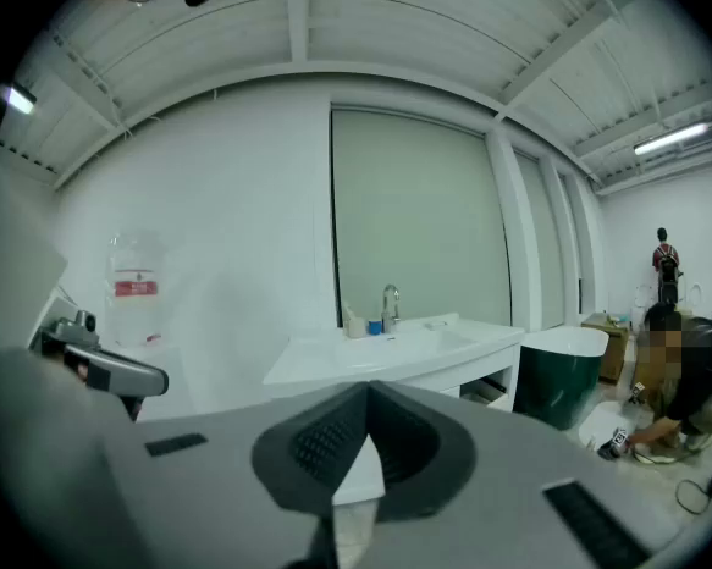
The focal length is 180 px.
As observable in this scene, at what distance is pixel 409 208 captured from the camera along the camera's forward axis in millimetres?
1260

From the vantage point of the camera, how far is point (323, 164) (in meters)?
1.032

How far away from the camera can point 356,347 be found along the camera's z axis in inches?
34.51

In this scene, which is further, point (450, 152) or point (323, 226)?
point (450, 152)

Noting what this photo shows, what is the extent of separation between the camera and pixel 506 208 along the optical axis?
1.386 meters

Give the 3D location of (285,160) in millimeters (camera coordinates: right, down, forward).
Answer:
(-448, -776, 1001)

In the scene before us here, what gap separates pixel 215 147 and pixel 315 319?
1372mm

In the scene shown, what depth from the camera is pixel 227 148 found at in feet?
3.118

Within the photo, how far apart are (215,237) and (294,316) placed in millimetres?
664

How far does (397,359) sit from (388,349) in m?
0.071

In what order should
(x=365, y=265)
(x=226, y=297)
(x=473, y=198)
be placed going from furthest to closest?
(x=473, y=198) → (x=365, y=265) → (x=226, y=297)

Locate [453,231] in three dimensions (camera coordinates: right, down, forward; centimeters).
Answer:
(76.0, -42.1, 130.7)

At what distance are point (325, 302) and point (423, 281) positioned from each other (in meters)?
0.693

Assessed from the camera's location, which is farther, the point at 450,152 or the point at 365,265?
the point at 450,152

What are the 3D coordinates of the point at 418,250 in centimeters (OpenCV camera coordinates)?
(43.8, -23.9, 124.7)

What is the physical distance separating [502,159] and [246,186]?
7.346 ft

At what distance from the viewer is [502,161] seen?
132.6cm

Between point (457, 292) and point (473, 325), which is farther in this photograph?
point (457, 292)

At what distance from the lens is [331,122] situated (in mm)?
1218

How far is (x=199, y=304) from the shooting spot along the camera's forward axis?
2.895 feet

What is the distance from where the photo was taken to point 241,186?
0.955 metres

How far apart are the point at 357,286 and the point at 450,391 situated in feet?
2.576

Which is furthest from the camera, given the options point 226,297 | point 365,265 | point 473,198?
point 473,198
